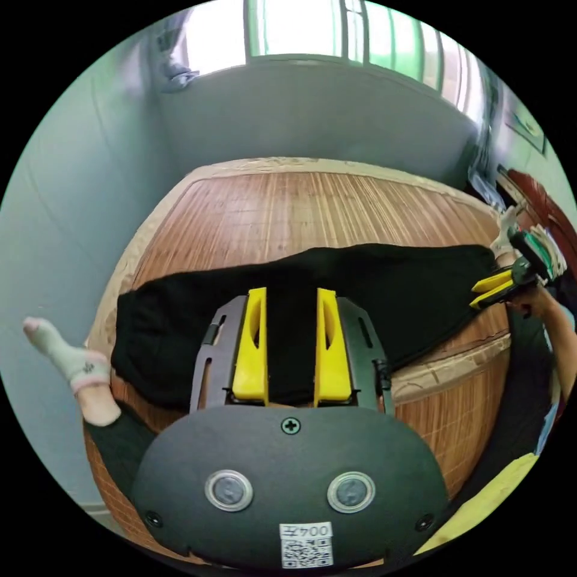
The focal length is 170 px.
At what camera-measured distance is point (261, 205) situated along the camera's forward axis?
512mm

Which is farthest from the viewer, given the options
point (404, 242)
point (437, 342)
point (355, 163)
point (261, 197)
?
point (355, 163)

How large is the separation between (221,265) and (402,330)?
1.394ft

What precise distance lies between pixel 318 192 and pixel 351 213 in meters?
0.161

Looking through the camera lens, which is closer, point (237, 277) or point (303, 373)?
point (303, 373)

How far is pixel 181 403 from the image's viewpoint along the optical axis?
0.217m

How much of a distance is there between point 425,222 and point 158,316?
85.9 centimetres

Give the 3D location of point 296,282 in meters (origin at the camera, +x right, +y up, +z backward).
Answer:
(0.012, 0.021, -0.328)

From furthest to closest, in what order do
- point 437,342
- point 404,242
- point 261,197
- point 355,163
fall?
1. point 355,163
2. point 261,197
3. point 404,242
4. point 437,342

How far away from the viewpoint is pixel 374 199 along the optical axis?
0.530 metres

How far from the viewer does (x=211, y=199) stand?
0.549 m

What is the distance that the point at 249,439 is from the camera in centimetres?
4.1

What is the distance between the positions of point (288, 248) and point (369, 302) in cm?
23.1

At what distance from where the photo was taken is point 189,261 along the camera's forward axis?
40.5cm

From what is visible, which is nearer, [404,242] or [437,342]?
[437,342]

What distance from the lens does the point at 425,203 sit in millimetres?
542

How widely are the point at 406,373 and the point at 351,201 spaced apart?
53.9 cm

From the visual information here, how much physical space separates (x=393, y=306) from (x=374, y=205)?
0.402 metres

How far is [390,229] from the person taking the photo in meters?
0.450

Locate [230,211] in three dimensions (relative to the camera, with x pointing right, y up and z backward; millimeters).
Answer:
(-196, 270, -504)

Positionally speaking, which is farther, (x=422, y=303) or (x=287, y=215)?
(x=287, y=215)

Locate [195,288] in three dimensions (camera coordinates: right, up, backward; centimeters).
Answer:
(-19.7, 1.0, -32.0)

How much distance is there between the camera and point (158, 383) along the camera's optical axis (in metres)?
0.224
